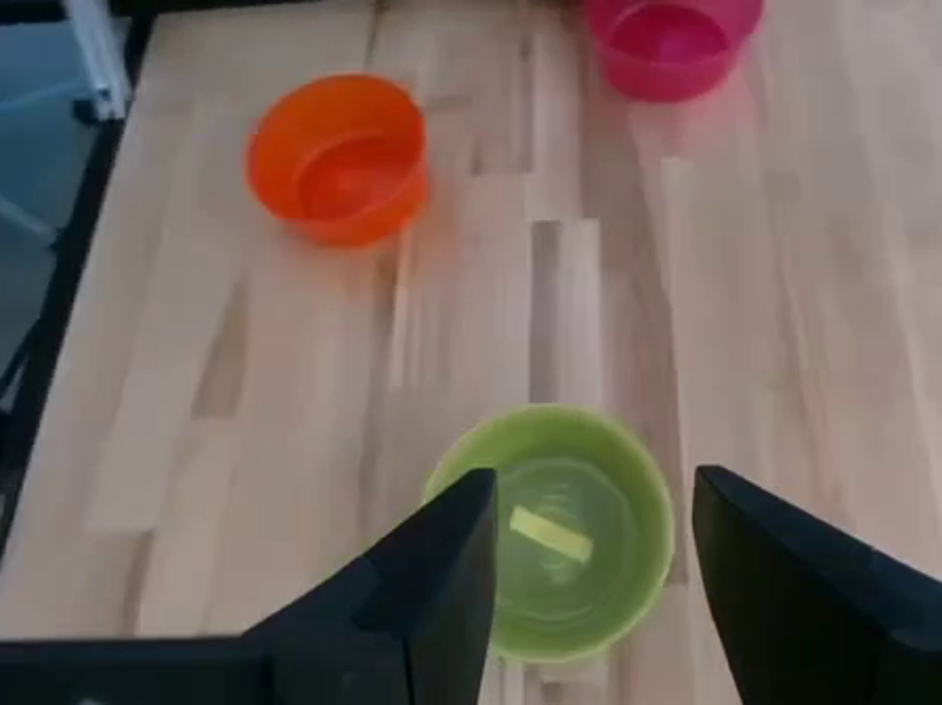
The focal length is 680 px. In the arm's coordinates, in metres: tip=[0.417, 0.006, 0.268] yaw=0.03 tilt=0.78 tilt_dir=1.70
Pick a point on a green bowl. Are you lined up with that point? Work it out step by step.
Green bowl: at (584, 500)
Where the gripper would land, going straight down: (613, 615)
Offset right in the image ≈ -0.012 m
Offset up in the image ≈ 0.056 m
Image right, in the arm's axes = (cos(yaw), sin(yaw)) = (cos(0.03), sin(0.03)) = (1.000, 0.030)
Image up, in the arm's axes = (-sin(yaw), cos(yaw)) = (-0.030, 1.000)
Move = offset right × image right + offset up × image up = -0.012 × (1.000, 0.030) + 0.056 × (-0.030, 1.000) = (-0.014, 0.056) m
New position = tip + move = (0.417, 0.006) + (-0.014, 0.056) = (0.403, 0.062) m
Distance to move = √((-0.014)² + 0.056²) = 0.058 m
Lined up (within 0.02 m)? 0.058 ≥ 0.02, so no
